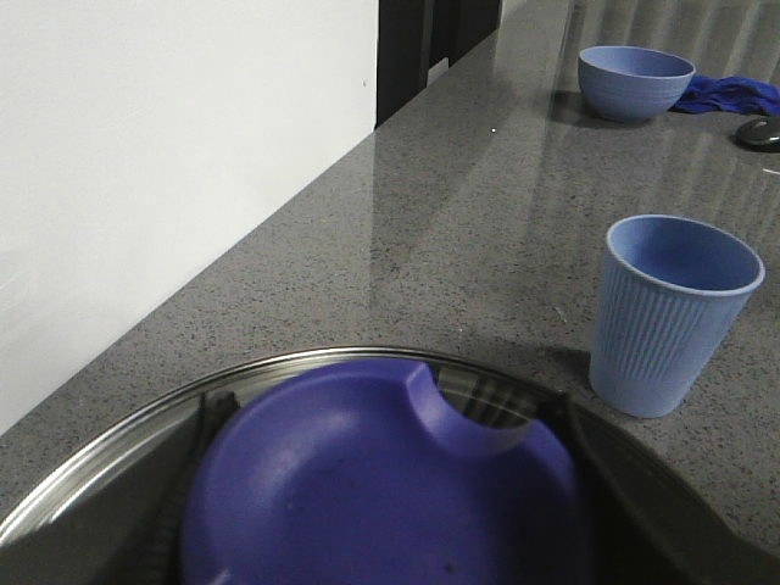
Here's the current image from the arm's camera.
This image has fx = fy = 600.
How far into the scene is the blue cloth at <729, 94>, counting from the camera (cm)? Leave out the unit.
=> 88.0
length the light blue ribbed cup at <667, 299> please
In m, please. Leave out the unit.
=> 0.123
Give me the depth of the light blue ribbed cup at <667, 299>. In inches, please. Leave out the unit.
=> 12.6
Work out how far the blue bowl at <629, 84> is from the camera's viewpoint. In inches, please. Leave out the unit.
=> 30.1
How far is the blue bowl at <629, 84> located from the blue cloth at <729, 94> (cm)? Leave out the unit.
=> 22.3
